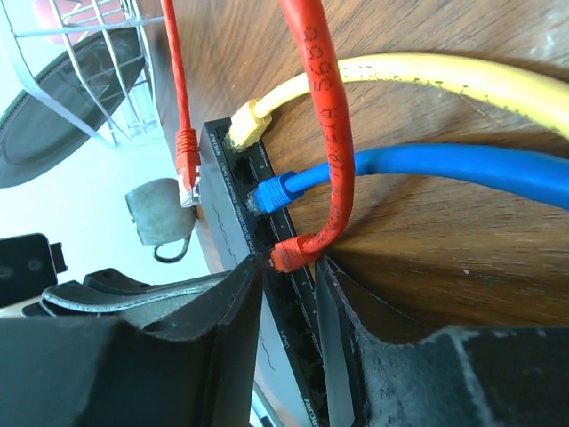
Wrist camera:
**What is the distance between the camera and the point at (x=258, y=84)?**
6.1 inches.

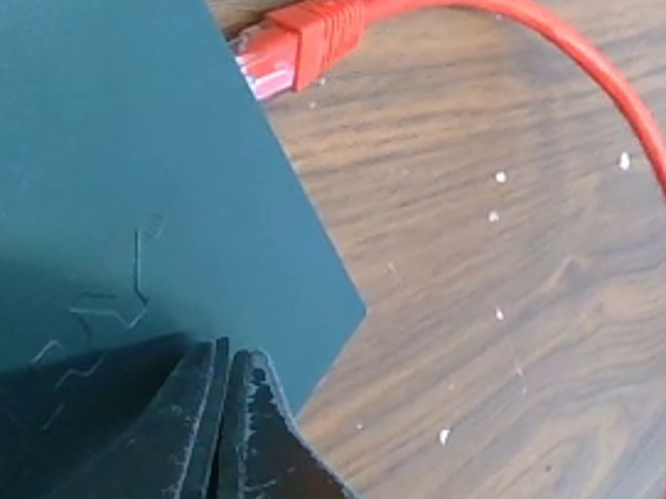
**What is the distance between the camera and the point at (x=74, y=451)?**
5.4 inches.

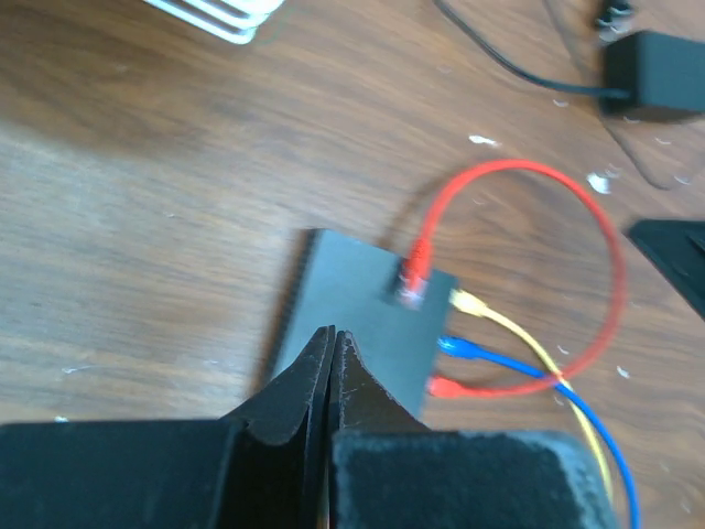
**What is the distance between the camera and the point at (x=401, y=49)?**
11.1 inches.

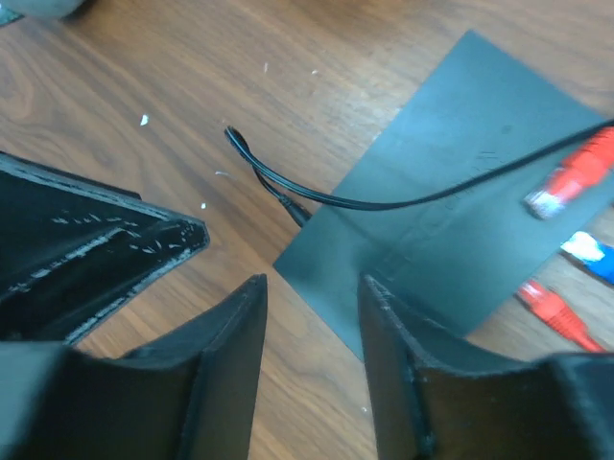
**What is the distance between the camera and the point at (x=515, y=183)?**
6.7 inches.

